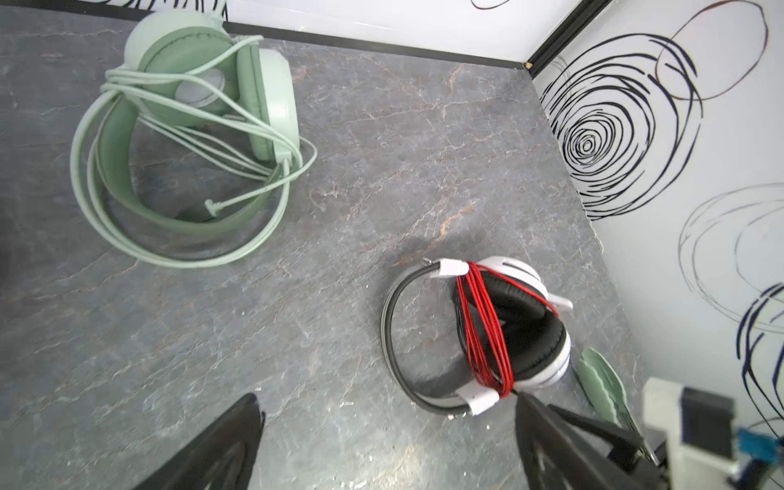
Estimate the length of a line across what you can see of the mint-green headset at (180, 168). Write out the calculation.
Real span ≈ 22.5 cm
Edges: (132, 255), (255, 36)
Span in pixels = √((255 − 132)² + (255 − 36)²) = 251 px
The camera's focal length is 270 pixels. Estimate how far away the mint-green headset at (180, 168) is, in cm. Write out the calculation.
Depth = focal length × real span / span in pixels = 270 × 22.5 / 251 = 24.2 cm
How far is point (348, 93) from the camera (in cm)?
40.6
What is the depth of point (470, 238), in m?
0.421
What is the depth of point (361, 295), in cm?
33.5
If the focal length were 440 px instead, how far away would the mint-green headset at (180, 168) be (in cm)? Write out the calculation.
Depth = focal length × real span / span in pixels = 440 × 22.5 / 251 = 39.4 cm
